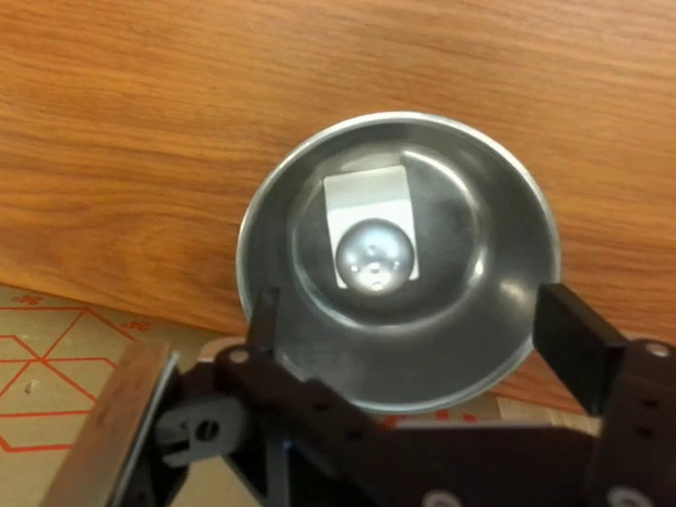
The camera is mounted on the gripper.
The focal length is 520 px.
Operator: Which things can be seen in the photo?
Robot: Metal bowl, pale rectangular piece, shiny silver ball-like object, wooden surface, black gripper, board with red lines
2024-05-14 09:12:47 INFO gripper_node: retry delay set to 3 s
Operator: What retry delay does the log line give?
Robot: 3 s
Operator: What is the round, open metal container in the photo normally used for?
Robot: It is normally used for holding or mixing food.
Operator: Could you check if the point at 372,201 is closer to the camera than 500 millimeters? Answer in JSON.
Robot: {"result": true}
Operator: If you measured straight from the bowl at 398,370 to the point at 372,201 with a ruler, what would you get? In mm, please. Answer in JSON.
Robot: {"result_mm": 73}
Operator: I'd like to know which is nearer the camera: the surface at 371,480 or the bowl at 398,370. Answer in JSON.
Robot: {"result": "surface at 371,480"}
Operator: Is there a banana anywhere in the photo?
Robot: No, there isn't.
